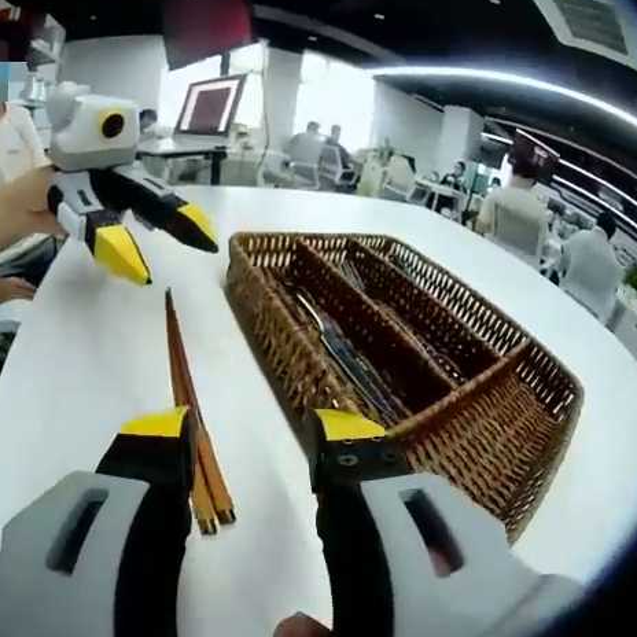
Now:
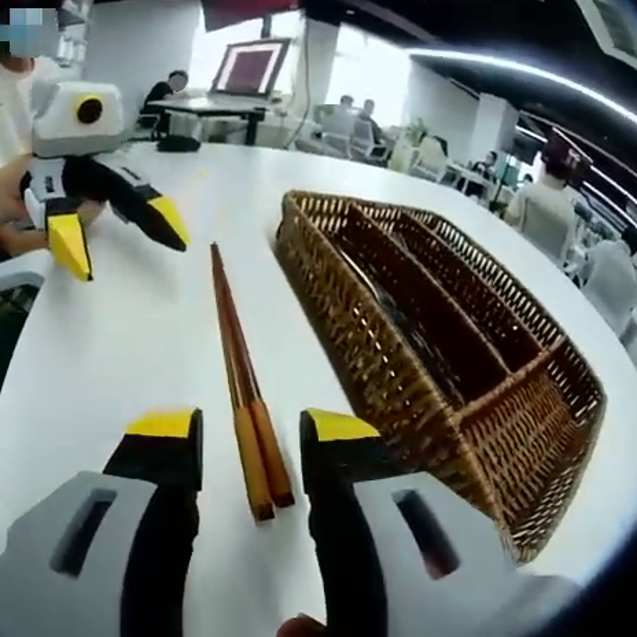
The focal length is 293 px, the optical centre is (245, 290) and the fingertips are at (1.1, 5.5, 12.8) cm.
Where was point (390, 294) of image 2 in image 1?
[337, 322]
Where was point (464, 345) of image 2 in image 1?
[408, 364]
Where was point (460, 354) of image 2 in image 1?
[405, 373]
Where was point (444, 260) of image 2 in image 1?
[395, 281]
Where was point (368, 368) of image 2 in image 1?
[306, 394]
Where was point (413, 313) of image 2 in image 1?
[360, 338]
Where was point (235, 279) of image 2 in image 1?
[185, 322]
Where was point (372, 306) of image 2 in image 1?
[300, 339]
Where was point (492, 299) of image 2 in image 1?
[443, 314]
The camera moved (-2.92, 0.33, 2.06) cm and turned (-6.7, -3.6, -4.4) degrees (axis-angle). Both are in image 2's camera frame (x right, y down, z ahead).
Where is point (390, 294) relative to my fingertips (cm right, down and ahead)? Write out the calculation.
Match in image 1: (337, 322)
Lens distortion: too large to triangulate
Depth by eye ≈ 24.2 cm
Right of the camera ≈ 13.2 cm
Down from the camera ≈ 0.4 cm
From the fingertips = (right, down, depth) - fingertips = (13.2, 0.4, 24.2) - (1.1, 5.5, 12.8) = (12.1, -5.1, 11.4) cm
Between the fingers? no
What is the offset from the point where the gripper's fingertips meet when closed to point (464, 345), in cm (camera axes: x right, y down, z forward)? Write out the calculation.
Match in image 1: (408, 364)
Lens distortion: too large to triangulate
Depth by eye ≈ 16.2 cm
Right of the camera ≈ 15.6 cm
Down from the camera ≈ 3.9 cm
From the fingertips = (right, down, depth) - fingertips = (15.6, 3.9, 16.2) - (1.1, 5.5, 12.8) = (14.5, -1.6, 3.4) cm
Between the fingers? no
